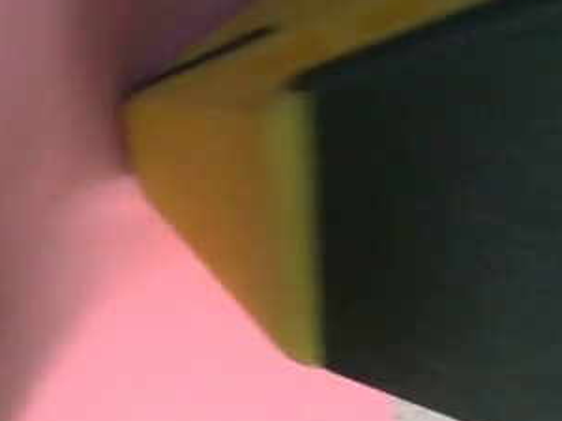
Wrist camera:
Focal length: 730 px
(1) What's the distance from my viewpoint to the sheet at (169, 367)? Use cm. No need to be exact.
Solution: 12 centimeters.
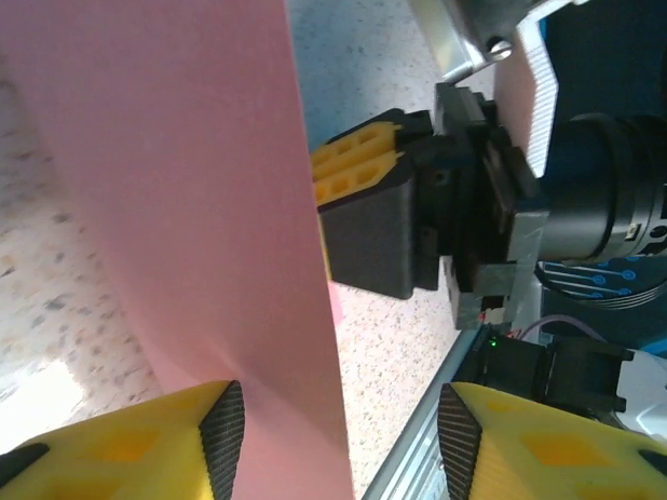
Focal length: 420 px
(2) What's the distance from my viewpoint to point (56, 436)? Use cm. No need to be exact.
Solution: 7 centimeters.
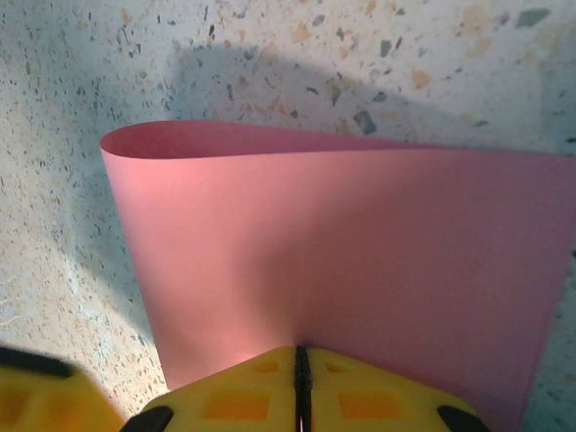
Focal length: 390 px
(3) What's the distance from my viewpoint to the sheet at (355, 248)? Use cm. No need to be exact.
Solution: 7 centimeters.
